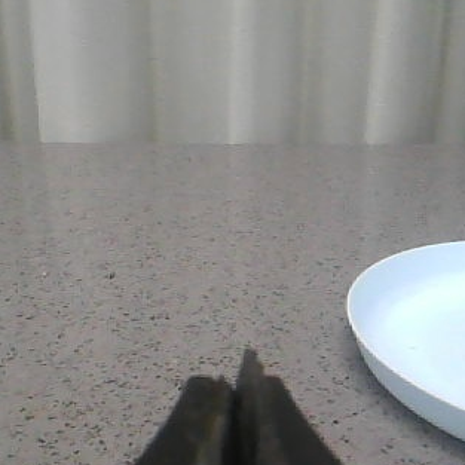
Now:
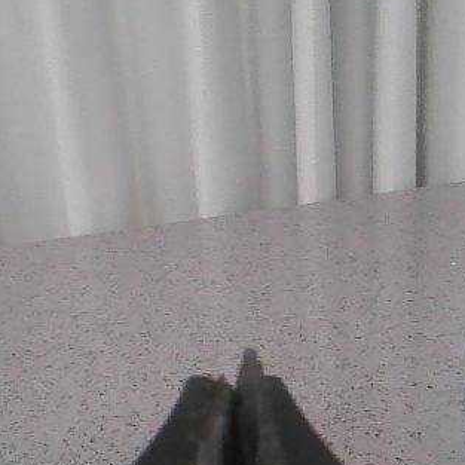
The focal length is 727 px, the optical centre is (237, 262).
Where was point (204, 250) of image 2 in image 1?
[367, 168]
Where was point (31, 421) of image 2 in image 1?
[171, 276]
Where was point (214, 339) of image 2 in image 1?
[375, 238]
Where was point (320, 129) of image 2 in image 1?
out of view
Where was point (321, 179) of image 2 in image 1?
out of view
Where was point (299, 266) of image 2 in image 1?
out of view
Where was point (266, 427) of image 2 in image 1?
on the gripper
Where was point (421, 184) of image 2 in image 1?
out of view
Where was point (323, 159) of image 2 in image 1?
out of view
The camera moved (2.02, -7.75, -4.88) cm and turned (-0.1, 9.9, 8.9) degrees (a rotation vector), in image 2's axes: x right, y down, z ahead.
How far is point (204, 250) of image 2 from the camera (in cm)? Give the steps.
In image 1: (367, 168)
Lens distortion: small
With the camera's turn undone = (367, 168) rotated by (0.1, -9.9, -8.9) degrees = (225, 159)
Disparity in y = 159 - 250 = -91 px
Pixels from centre = 159 - 262 = -103 px
Depth = (focal length * move down - pixels from centre * move ahead) / disparity = (727 * (-7.75) - (-103) * (-4.88)) / (-91) = (-5634.25 - 502.64) / (-91) = -6136.89 / (-91) = 67.4 cm
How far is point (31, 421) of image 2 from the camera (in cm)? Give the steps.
In image 1: (171, 276)
Lens distortion: small
With the camera's turn undone = (171, 276) rotated by (0.1, -9.9, -8.9) degrees = (45, 295)
Disparity in y = 295 - 421 = -126 px
Pixels from centre = 295 - 262 = 33 px
Depth = (focal length * move down - pixels from centre * move ahead) / disparity = (727 * (-7.75) - 33 * (-4.88)) / (-126) = (-5634.25 - (-161.04)) / (-126) = -5473.21 / (-126) = 43.4 cm
